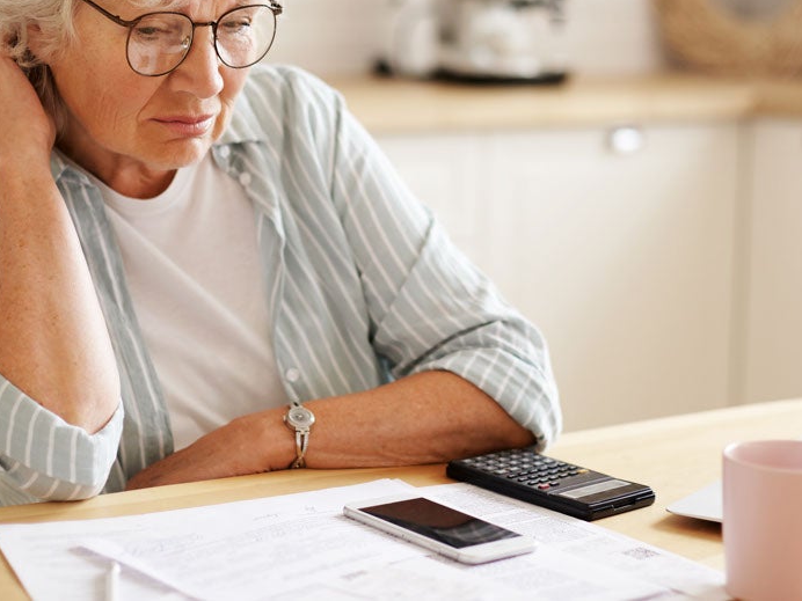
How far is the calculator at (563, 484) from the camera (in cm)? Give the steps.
Edge pixels: (446, 466), (655, 498)
Real size across the view ≈ 16.4 cm
Size in pixels = √((655 - 446)² + (498 - 466)²) = 211 px
Focal length ≈ 1430 px
Depth = focal length × real size / size in pixels = 1430 × 16.4 / 211 = 111.1 cm
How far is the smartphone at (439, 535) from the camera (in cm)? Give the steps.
Edge pixels: (343, 513), (535, 548)
Real size across the view ≈ 13.5 cm
Size in pixels = √((535 - 343)² + (548 - 513)²) = 195 px
Depth = focal length × real size / size in pixels = 1430 × 13.5 / 195 = 99.0 cm
